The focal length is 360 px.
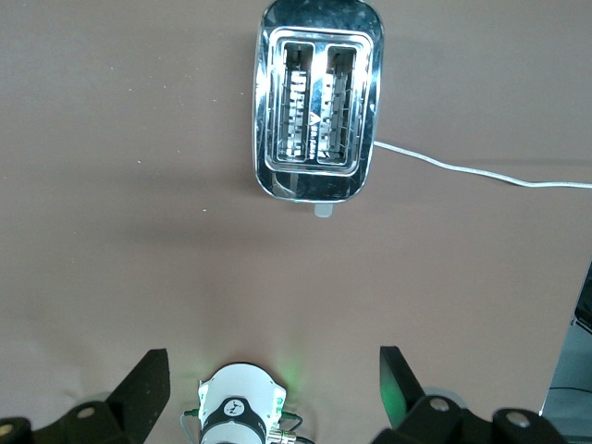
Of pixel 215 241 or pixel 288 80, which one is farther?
pixel 215 241

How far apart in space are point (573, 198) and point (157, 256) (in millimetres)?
785

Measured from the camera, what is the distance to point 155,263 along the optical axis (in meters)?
0.687

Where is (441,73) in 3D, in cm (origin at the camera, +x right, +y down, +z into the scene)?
(23.8, -24.9, 59.1)

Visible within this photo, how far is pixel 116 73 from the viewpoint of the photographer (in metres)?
0.588

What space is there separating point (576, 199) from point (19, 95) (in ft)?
3.274

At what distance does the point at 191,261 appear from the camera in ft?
2.250

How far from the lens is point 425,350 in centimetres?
74.8

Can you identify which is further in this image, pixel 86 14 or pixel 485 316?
pixel 485 316

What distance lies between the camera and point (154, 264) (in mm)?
687

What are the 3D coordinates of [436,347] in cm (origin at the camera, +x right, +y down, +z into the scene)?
(28.9, 26.0, 74.7)

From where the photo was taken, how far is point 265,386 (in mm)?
738

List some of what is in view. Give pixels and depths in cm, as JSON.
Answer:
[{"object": "toaster", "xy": [316, 103], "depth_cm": 43.6}]

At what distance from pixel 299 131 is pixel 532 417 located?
405mm

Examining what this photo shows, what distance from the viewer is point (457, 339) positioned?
742 mm

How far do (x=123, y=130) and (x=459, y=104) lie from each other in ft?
1.895

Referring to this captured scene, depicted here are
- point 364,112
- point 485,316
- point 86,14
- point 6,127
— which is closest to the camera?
point 364,112

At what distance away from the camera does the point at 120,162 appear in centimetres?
63.0
